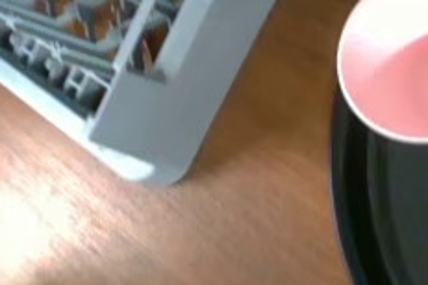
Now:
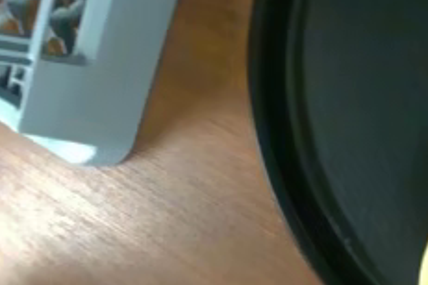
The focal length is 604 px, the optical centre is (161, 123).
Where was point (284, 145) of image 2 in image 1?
[357, 197]
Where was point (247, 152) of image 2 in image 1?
[312, 197]
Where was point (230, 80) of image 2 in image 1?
[305, 121]
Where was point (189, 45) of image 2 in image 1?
[266, 79]
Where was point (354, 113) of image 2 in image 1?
out of view
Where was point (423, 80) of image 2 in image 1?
out of view
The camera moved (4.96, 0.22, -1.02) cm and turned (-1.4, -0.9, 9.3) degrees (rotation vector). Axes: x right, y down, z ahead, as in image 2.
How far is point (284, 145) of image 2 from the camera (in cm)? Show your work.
Same point in image 1: (357, 197)
Lens distortion: small
Without the rotation = (357, 197) rotated by (1.4, 0.9, -9.3) degrees = (375, 149)
Parallax in x = 375 − 284 = 91 px
Pixels from centre = 375 − 161 = 214 px
Depth = (focal length × move right − pixels from centre × move ahead) / parallax = (604 × 4.96 − 214 × (-1.02)) / 91 = (2995.84 − (-218.28)) / 91 = 3214.12 / 91 = 35.3 cm
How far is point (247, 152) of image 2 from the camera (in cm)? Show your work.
Same point in image 1: (312, 197)
Lens distortion: small
Without the rotation = (312, 197) rotated by (1.4, 0.9, -9.3) degrees = (331, 156)
Parallax in x = 331 − 247 = 84 px
Pixels from centre = 331 − 161 = 170 px
Depth = (focal length × move right − pixels from centre × move ahead) / parallax = (604 × 4.96 − 170 × (-1.02)) / 84 = (2995.84 − (-173.4)) / 84 = 3169.24 / 84 = 37.7 cm
